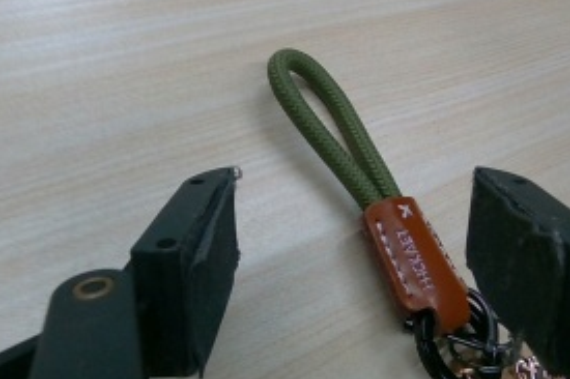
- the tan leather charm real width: 18mm.
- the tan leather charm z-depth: 123mm.
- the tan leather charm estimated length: 40mm.
